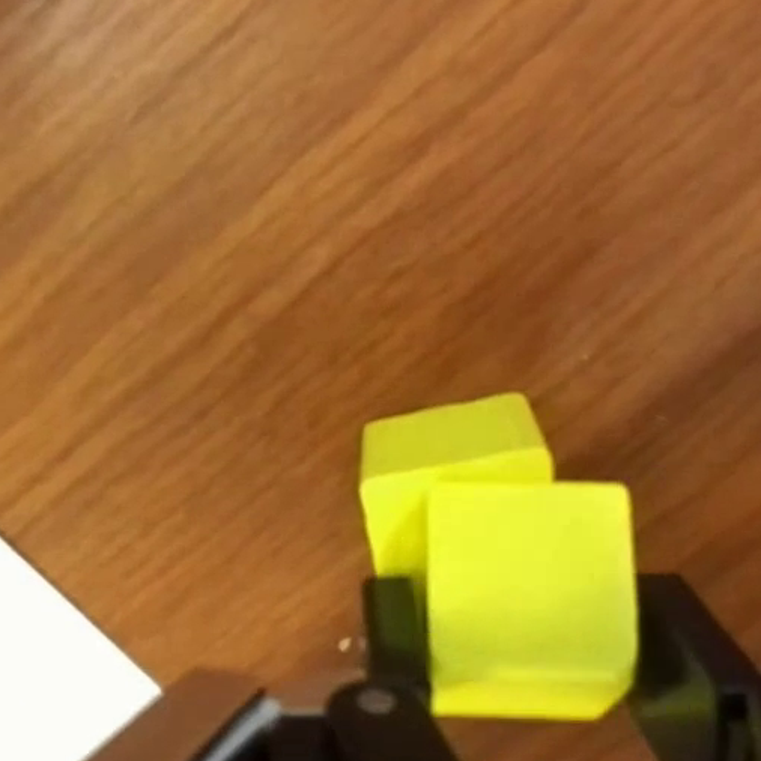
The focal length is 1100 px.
Give your best guess for how wide the yellow cube located at <530, 542> is.
Answer:
0.03 m
If I'm looking through this camera, how far away is the yellow cube located at <530, 542>?
Answer:
0.16 m
